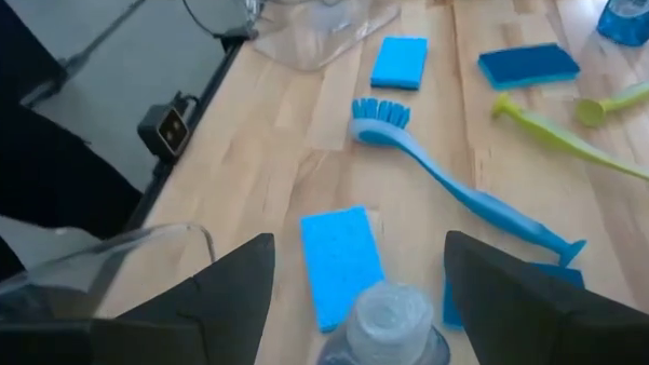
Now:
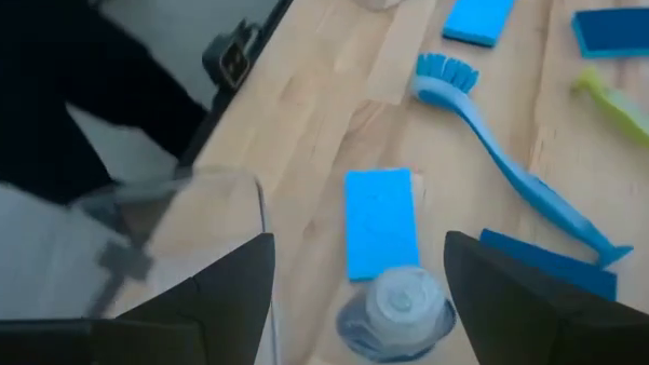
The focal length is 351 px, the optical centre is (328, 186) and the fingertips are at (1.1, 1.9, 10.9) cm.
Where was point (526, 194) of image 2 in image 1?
[479, 210]
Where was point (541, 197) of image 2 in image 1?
[494, 209]
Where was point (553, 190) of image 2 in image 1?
[502, 202]
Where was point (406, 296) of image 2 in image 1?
[391, 311]
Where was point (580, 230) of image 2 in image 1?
[536, 234]
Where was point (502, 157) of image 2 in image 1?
[449, 180]
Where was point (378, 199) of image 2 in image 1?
[338, 239]
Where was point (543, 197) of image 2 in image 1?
[495, 209]
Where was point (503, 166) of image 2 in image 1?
[452, 188]
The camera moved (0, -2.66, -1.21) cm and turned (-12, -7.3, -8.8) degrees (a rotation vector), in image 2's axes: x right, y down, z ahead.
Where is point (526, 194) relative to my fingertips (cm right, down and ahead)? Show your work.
Same point in image 1: (479, 210)
Lens distortion: small
With the camera's turn undone = (479, 210) rotated by (12, 7.3, 8.8) degrees = (535, 164)
Disparity in y = 164 − 194 = -30 px
Pixels from centre = 164 − 186 = -22 px
Depth = (focal length × move down − pixels from centre × move ahead) ÷ disparity = (351 × (-2.66) − (-22) × (-1.21)) ÷ (-30) = (-933.66 − 26.62) ÷ (-30) = -960.28 ÷ (-30) = 32.0 cm
Right of the camera ≈ 18.2 cm
Down from the camera ≈ 0.8 cm
Offset = (right, down, depth) − fingertips = (18.2, 0.8, 32.0) − (1.1, 1.9, 10.9) = (17.1, -1.1, 21.1) cm
Between the fingers? no
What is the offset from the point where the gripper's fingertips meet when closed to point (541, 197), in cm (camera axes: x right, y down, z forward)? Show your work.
Same point in image 1: (494, 209)
Lens distortion: small
With the camera's turn undone = (494, 209) rotated by (12, 7.3, 8.8) degrees = (552, 165)
Disparity in y = 165 − 197 = -32 px
Pixels from centre = 165 − 186 = -21 px
Depth = (focal length × move down − pixels from centre × move ahead) ÷ disparity = (351 × (-2.66) − (-21) × (-1.21)) ÷ (-32) = (-933.66 − 25.41) ÷ (-32) = -959.07 ÷ (-32) = 30.0 cm
Right of the camera ≈ 18.4 cm
Down from the camera ≈ 0.9 cm
Offset = (right, down, depth) − fingertips = (18.4, 0.9, 30.0) − (1.1, 1.9, 10.9) = (17.3, -1.0, 19.1) cm
Between the fingers? no
